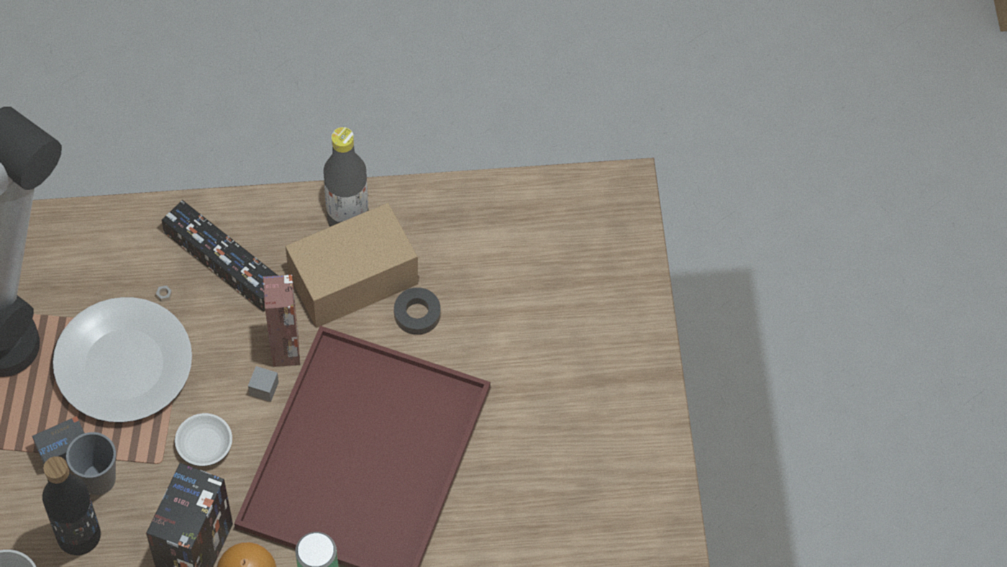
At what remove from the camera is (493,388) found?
353.0 cm

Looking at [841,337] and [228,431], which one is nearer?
[228,431]

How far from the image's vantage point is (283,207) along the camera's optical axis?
3655mm

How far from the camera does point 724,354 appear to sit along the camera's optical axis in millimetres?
4529

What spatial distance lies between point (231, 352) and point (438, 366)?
29.2 centimetres

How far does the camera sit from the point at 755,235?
464.1cm

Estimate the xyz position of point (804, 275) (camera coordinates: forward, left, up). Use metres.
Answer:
(4.605, -0.547, 0.014)

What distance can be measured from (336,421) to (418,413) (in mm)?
115

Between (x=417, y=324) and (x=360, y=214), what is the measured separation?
0.569 ft

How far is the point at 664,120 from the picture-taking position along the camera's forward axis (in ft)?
15.58

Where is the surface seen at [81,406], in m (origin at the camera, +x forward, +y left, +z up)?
(3.479, 0.579, -0.169)

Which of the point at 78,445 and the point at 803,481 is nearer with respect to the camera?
the point at 78,445

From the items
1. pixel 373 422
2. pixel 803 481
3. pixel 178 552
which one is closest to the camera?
pixel 178 552

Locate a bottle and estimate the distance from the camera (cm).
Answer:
(70, 509), 327.4 cm

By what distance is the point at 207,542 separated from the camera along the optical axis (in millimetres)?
3319

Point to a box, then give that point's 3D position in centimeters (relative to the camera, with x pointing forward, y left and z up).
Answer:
[190,520], at (326.1, 40.2, -30.5)

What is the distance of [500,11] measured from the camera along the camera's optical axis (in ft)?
15.93

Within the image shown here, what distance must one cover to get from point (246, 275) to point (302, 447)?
0.865ft

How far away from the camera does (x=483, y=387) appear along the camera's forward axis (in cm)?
352.4
